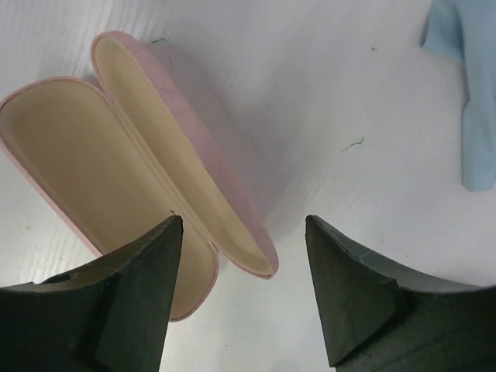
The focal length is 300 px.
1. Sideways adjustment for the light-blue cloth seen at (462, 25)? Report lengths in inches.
right 4.8 inches
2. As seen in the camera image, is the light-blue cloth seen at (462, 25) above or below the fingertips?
above
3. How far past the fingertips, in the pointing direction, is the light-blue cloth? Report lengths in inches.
3.7 inches
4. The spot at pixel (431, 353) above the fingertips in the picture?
no
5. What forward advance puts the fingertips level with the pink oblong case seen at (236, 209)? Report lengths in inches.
0.3 inches
